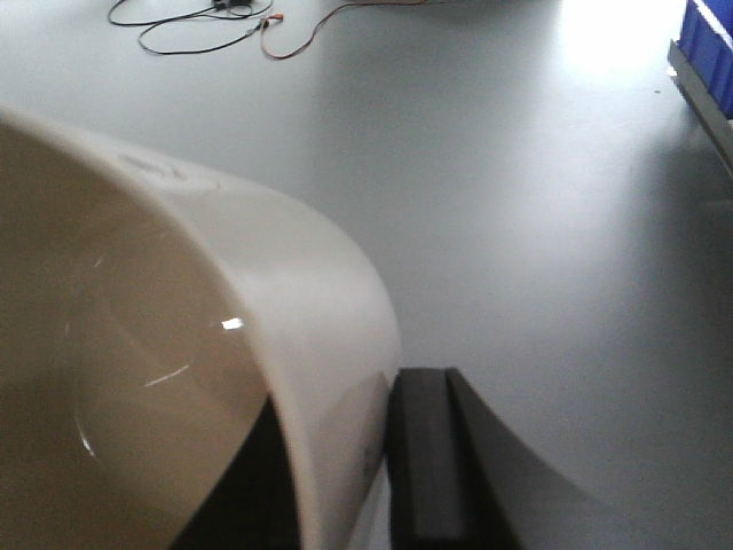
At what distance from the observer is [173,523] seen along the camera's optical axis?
15.3 centimetres

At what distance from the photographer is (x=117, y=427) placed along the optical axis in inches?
6.27

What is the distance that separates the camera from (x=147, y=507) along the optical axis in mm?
155

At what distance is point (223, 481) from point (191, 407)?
0.085m

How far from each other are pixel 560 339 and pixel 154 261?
1221mm

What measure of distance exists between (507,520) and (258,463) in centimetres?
3.5

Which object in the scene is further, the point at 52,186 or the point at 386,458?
the point at 52,186

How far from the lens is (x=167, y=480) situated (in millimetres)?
156

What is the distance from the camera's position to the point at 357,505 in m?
0.095

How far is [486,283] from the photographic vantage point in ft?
4.607

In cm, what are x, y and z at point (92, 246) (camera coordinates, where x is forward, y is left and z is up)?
(15.2, 7.3, 0.2)

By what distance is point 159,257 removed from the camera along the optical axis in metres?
0.153

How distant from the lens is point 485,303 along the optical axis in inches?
53.62

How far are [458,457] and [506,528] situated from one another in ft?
0.078

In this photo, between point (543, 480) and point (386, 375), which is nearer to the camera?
point (543, 480)

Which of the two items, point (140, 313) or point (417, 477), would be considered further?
point (140, 313)

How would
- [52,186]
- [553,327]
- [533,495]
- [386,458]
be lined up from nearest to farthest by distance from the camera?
[533,495], [386,458], [52,186], [553,327]

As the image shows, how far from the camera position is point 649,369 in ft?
3.913

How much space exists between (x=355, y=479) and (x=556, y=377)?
1186 millimetres

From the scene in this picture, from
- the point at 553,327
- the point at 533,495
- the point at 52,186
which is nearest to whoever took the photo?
the point at 533,495

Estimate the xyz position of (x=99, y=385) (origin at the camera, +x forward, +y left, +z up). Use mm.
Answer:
(159, 75, -37)

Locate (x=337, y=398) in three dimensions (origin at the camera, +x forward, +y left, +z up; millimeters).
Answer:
(88, 5, -22)
